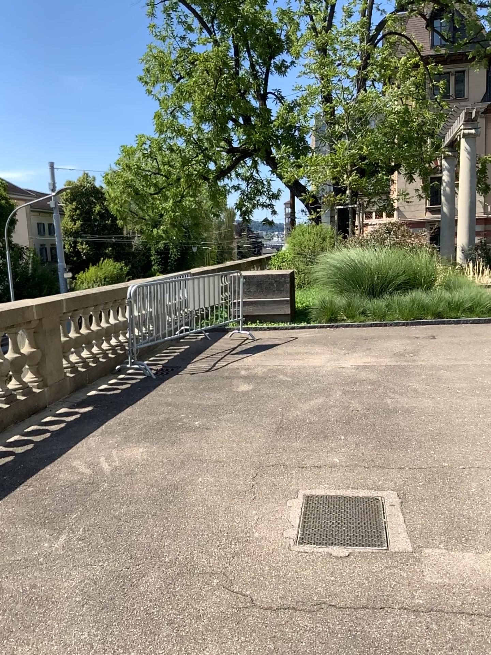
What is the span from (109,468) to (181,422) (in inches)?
41.5

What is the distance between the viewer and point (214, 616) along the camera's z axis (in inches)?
87.4

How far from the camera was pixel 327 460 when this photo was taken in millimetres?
3705

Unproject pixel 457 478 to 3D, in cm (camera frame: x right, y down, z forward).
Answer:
(128, 95, 327)

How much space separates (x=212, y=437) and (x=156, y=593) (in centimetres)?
199

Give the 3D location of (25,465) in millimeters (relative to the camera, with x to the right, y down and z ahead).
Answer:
(-1602, 1064, 3984)

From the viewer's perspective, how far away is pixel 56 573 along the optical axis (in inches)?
103

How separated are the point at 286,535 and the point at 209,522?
453 mm

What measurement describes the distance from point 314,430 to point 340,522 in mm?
1484

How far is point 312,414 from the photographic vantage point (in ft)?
15.6

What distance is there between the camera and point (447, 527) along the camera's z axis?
9.02 ft

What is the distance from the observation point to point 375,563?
251 centimetres

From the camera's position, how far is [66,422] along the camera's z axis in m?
4.96

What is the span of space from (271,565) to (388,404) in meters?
2.62

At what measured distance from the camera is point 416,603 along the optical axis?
2.21 meters

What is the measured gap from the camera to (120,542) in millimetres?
2865

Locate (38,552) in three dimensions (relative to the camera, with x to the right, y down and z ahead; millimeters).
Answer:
(-1071, 1207, 2828)
